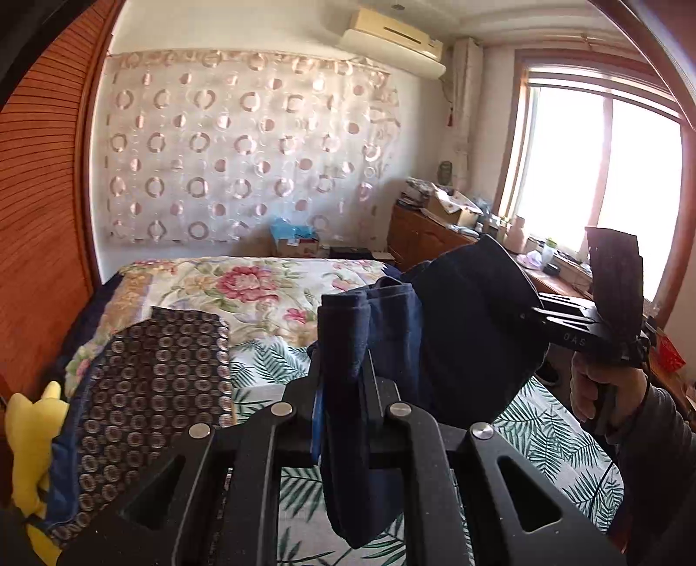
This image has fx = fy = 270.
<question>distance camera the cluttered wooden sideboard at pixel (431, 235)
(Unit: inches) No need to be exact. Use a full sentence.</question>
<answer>The camera sees the cluttered wooden sideboard at pixel (431, 235) at a depth of 72 in.</answer>
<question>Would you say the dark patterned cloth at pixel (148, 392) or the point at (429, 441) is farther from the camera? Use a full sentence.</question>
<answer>When the dark patterned cloth at pixel (148, 392) and the point at (429, 441) are compared by camera distance, the farther is the dark patterned cloth at pixel (148, 392).</answer>
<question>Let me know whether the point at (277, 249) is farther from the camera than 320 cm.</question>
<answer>No.</answer>
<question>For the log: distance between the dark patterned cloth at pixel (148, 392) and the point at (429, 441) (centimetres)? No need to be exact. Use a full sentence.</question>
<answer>From the dark patterned cloth at pixel (148, 392) to the point at (429, 441) it is 25 cm.</answer>
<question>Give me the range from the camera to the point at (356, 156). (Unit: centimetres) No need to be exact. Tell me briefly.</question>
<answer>The point at (356, 156) is at a depth of 184 cm.</answer>
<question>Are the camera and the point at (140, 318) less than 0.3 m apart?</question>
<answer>No.</answer>
